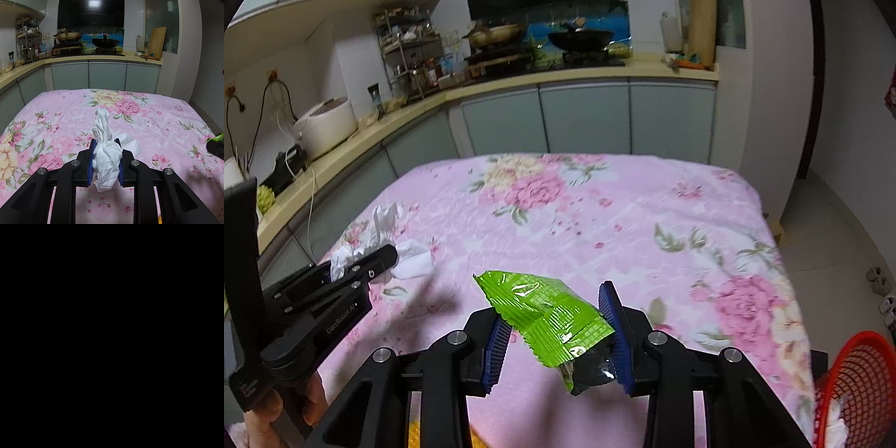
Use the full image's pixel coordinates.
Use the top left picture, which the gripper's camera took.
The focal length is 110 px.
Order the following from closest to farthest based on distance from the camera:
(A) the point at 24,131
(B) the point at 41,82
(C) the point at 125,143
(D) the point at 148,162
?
(C) the point at 125,143
(D) the point at 148,162
(A) the point at 24,131
(B) the point at 41,82

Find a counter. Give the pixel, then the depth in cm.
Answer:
(104,56), 90.8 cm

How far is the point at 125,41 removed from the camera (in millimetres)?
1296

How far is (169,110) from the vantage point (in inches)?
13.05

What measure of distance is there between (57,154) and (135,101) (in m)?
0.277

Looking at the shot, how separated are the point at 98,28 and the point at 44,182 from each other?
1.595 metres

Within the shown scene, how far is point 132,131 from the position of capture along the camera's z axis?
0.801ft

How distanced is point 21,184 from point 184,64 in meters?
1.172

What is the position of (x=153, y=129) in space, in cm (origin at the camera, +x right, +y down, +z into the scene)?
(10.2, 4.2, 25.6)

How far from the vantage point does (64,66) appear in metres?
0.877

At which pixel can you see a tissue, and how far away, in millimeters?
[106,157], 76 millimeters

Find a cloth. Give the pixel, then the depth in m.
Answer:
[61,125], 0.238 m

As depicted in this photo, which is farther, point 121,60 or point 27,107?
point 121,60

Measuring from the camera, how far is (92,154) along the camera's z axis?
8.4 cm

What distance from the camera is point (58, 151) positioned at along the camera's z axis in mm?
182

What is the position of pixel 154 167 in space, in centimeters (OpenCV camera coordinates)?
(8.0, 10.0, 17.1)

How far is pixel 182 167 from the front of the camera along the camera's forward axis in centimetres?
16.7

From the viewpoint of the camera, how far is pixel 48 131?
217mm

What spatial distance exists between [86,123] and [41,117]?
0.128m

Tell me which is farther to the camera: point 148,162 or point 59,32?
point 59,32
